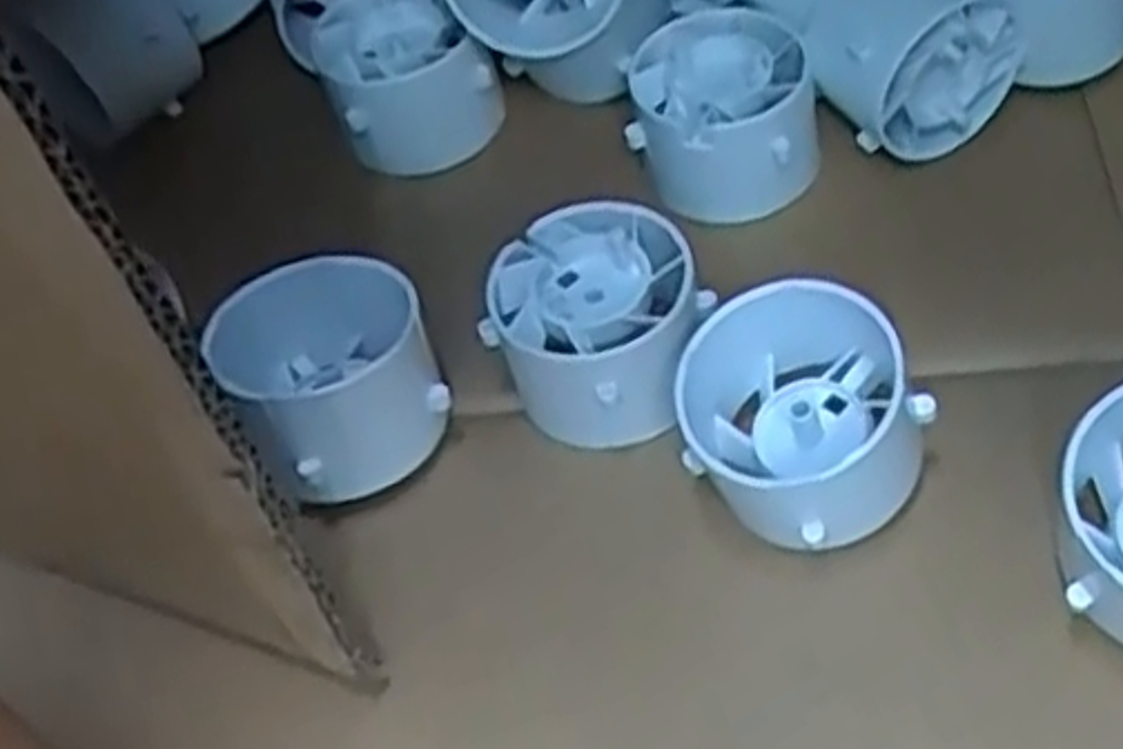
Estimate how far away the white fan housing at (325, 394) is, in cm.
33.3
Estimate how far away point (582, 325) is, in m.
0.314
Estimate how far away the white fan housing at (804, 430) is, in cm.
30.8
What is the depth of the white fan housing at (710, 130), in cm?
37.6
